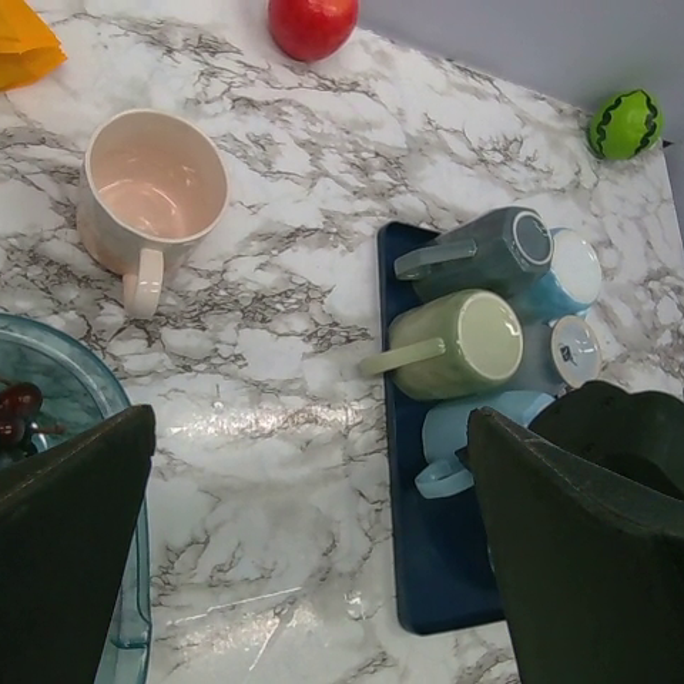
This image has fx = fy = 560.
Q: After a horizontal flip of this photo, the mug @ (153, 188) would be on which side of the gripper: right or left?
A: right
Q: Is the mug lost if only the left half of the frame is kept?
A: no
